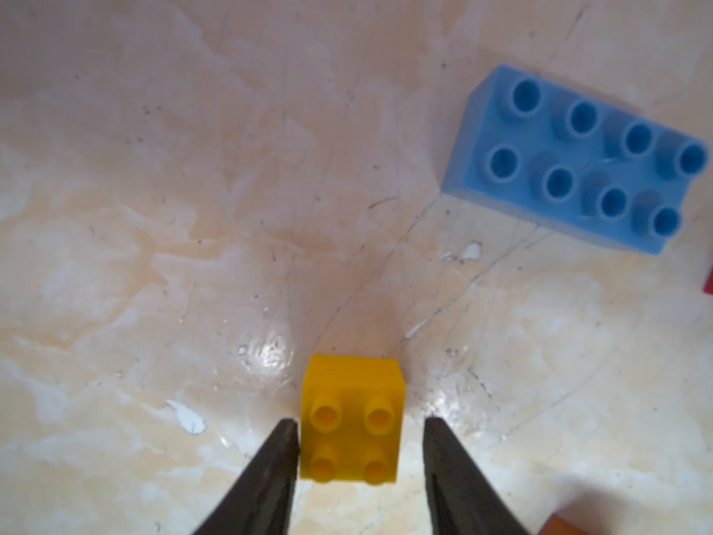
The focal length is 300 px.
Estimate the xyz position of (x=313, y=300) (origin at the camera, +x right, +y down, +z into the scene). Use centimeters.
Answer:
(-1.5, 1.1, 10.7)

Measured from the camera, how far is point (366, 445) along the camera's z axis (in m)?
0.088

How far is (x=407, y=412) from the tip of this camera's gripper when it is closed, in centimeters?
2.7

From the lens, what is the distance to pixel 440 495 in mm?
80

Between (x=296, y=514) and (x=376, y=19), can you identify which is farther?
(x=296, y=514)

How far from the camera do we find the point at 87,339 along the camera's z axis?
108 millimetres

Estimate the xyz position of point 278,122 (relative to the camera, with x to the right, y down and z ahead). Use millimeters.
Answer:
(-25, -44, 98)

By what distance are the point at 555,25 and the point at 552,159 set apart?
0.048m

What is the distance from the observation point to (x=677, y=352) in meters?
0.113

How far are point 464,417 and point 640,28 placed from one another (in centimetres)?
13.7

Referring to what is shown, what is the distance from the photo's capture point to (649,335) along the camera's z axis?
11.2 centimetres

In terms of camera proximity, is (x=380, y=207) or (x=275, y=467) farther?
(x=380, y=207)

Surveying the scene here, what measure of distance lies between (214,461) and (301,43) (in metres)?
0.143

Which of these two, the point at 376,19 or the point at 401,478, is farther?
the point at 401,478

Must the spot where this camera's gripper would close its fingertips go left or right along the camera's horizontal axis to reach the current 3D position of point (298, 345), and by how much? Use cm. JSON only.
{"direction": "left", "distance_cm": 2.2}

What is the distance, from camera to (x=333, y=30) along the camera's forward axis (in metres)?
0.094

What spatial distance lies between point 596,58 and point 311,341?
5.13 inches

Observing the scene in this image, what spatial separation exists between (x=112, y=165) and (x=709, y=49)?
0.199 m

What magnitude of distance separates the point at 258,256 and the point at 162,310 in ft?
0.128

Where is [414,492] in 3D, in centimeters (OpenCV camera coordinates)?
(2.3, 8.4, 12.0)

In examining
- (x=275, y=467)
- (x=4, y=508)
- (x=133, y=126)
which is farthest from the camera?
(x=4, y=508)

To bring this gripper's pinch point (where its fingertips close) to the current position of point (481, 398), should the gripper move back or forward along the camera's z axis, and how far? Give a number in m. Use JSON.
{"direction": "forward", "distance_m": 0.019}

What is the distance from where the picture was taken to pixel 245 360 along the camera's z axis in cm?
11.0

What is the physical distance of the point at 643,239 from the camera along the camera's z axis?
8.7 centimetres

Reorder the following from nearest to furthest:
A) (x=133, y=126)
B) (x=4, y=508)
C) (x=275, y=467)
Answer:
(x=275, y=467) < (x=133, y=126) < (x=4, y=508)

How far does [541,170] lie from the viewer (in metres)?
0.081

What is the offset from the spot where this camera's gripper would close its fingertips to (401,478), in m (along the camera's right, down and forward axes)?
(0.017, 0.028, 0.023)
